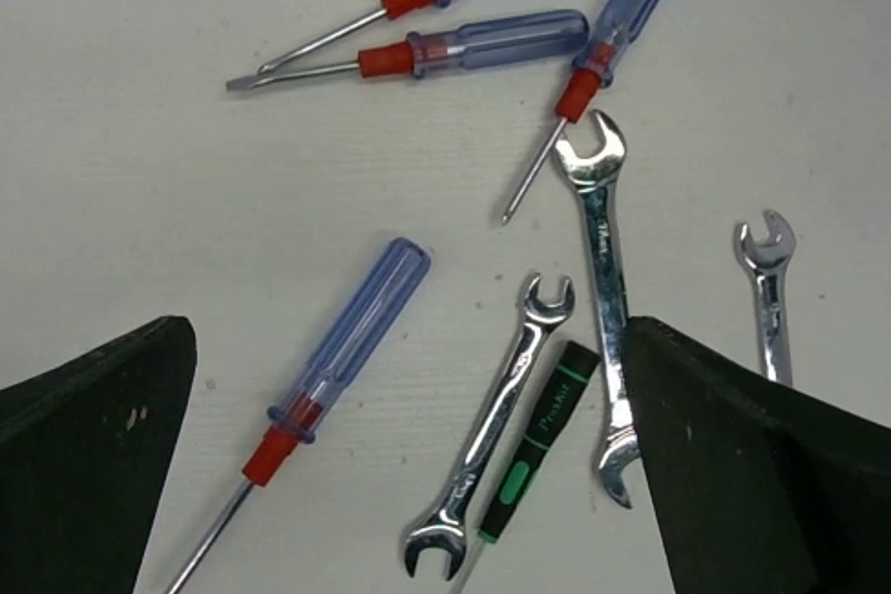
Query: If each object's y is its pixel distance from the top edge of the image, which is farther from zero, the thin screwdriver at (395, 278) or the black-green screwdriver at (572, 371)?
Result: the black-green screwdriver
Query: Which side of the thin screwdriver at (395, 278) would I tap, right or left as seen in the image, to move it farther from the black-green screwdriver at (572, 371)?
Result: right
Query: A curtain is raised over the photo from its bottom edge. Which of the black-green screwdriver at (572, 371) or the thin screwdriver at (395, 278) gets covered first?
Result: the black-green screwdriver
